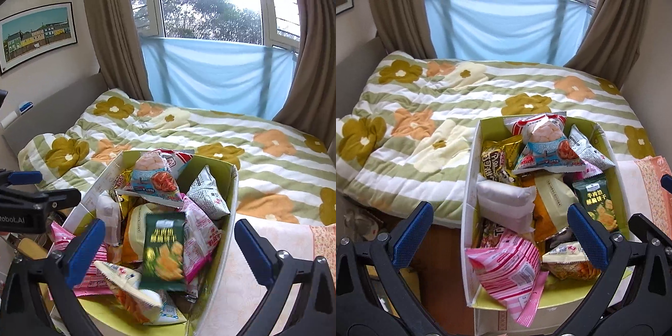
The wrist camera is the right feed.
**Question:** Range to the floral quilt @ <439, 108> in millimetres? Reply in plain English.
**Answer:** I'd estimate 724 millimeters.

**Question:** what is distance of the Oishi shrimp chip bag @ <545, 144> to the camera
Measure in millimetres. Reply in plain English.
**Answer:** 212 millimeters.

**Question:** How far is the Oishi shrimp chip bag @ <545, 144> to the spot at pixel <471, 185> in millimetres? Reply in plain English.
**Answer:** approx 118 millimeters

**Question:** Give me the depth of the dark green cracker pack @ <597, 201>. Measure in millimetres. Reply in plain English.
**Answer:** About 227 millimeters.

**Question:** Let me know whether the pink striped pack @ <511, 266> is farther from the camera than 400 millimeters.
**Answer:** No

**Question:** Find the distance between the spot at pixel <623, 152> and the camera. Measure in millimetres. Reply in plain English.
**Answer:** Estimated at 644 millimeters.

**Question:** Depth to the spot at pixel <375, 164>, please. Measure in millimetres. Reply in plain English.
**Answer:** About 514 millimeters.

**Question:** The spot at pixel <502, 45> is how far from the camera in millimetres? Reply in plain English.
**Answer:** Roughly 957 millimeters.

